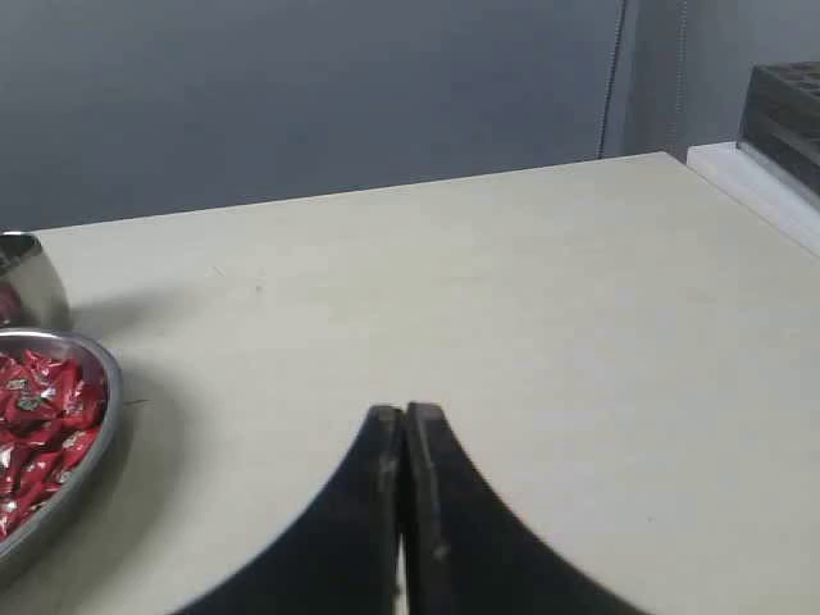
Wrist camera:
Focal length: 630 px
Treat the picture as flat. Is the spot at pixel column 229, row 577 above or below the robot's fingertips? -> below
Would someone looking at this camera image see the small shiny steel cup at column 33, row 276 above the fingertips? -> yes
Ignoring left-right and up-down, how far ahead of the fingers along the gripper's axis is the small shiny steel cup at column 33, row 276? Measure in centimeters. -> 32.5
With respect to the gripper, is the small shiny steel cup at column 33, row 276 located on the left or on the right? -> left
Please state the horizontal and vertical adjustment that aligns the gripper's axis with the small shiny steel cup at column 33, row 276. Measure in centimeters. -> left 26.0 / down 8.2
